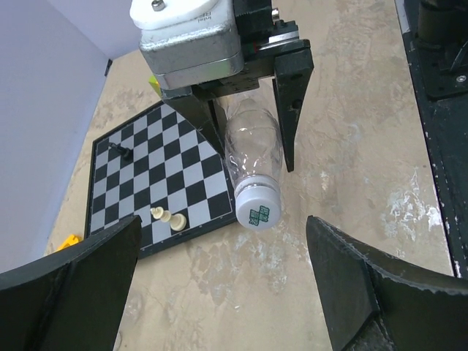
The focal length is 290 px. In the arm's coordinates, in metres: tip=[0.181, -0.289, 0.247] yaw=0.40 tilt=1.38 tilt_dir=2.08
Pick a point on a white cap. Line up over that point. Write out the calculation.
White cap: at (257, 201)
Where the gripper would land: (325, 286)
Gap right in the picture ≈ 0.008 m (measured in the arm's xy plane; from this camera angle, the point appears left of the landing spot)
Gap up in the picture ≈ 0.022 m
Picture right, in the arm's axes = (cos(yaw), sin(yaw)) = (cos(0.40), sin(0.40)) = (0.921, 0.389)
Picture up, in the arm's axes = (-sin(yaw), cos(yaw)) = (-0.389, 0.921)
Move = gap right · picture right + gap up · picture up = 0.008 · (0.921, 0.389) + 0.022 · (-0.389, 0.921) = (-0.001, 0.023) m
New position = tip + move = (0.181, -0.289) + (-0.001, 0.023) = (0.180, -0.266) m
Distance to move = √((-0.001)² + 0.023²) = 0.023 m
Lined up before the move (within 0.02 m)? 0.023 ≥ 0.02, so no
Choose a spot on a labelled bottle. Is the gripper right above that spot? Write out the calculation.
Labelled bottle: at (254, 149)
Where the gripper would land: (325, 286)
Gap right in the picture ≈ 0.004 m
Gap up in the picture ≈ 0.068 m
Picture right, in the arm's axes = (cos(yaw), sin(yaw)) = (cos(0.40), sin(0.40)) = (0.921, 0.389)
Picture up, in the arm's axes = (-sin(yaw), cos(yaw)) = (-0.389, 0.921)
Move = gap right · picture right + gap up · picture up = 0.004 · (0.921, 0.389) + 0.068 · (-0.389, 0.921) = (-0.023, 0.064) m
New position = tip + move = (0.181, -0.289) + (-0.023, 0.064) = (0.158, -0.225) m
Distance to move = √((-0.023)² + 0.064²) = 0.068 m
Lined up (within 0.02 m)? 0.068 ≥ 0.02, so no
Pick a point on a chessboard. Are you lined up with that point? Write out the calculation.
Chessboard: at (174, 172)
Where the gripper would land: (325, 286)
Gap right in the picture ≈ -0.217 m
Gap up in the picture ≈ 0.195 m
Picture right, in the arm's axes = (cos(yaw), sin(yaw)) = (cos(0.40), sin(0.40)) = (0.921, 0.389)
Picture up, in the arm's axes = (-sin(yaw), cos(yaw)) = (-0.389, 0.921)
Move = gap right · picture right + gap up · picture up = -0.217 · (0.921, 0.389) + 0.195 · (-0.389, 0.921) = (-0.276, 0.095) m
New position = tip + move = (0.181, -0.289) + (-0.276, 0.095) = (-0.095, -0.194) m
Distance to move = √((-0.276)² + 0.095²) = 0.292 m
Lined up (within 0.02 m)? 0.292 ≥ 0.02, so no
